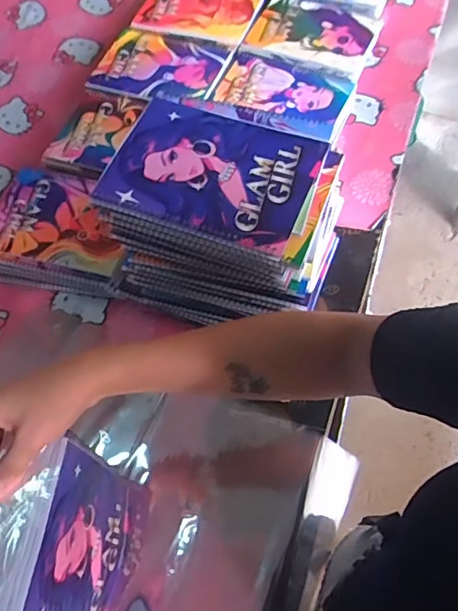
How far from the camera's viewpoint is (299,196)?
20.64 inches

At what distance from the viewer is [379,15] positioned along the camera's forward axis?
992 millimetres

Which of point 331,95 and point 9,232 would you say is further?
point 331,95

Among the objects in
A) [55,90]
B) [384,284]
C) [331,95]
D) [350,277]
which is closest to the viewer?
[350,277]

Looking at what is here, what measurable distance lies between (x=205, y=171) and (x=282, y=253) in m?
0.12

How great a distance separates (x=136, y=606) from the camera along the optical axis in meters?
0.56

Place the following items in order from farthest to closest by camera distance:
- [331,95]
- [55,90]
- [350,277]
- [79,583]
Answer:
[55,90] > [331,95] > [350,277] > [79,583]

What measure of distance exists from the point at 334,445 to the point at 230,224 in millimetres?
307

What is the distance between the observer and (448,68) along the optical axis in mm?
2154

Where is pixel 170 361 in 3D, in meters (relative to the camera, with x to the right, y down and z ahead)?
(-0.047, 0.046, 0.437)

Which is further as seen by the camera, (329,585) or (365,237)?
(329,585)

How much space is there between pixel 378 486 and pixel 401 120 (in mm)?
976

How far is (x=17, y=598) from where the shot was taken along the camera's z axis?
393 mm

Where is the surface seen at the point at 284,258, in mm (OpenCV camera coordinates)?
(52, -43, 504)

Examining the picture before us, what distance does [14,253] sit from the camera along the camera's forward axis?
0.74m

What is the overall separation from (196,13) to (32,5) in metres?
0.37

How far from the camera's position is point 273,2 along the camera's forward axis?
1.01 m

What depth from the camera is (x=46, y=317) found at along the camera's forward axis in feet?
2.44

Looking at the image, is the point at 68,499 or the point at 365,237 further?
the point at 365,237

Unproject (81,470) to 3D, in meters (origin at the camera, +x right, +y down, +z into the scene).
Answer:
(-0.128, 0.144, 0.466)

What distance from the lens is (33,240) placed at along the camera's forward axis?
747mm

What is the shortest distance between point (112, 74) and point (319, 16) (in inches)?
15.01

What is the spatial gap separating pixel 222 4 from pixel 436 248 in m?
1.24
